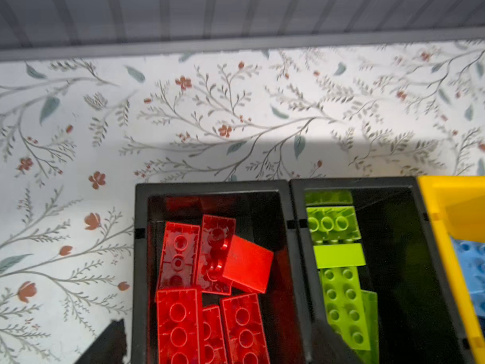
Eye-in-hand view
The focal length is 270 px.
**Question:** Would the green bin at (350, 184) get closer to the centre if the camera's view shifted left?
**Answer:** no

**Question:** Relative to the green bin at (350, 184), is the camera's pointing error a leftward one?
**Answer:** yes

